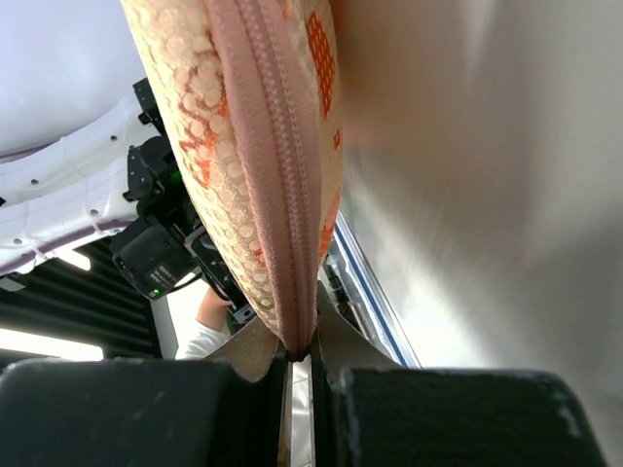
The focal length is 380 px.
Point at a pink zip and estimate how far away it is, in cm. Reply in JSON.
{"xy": [274, 109], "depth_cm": 6.6}
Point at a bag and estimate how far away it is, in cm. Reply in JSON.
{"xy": [240, 70], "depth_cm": 6.2}
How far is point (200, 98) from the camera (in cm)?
6.6
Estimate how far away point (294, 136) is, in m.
0.069
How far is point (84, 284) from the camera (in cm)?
257.8
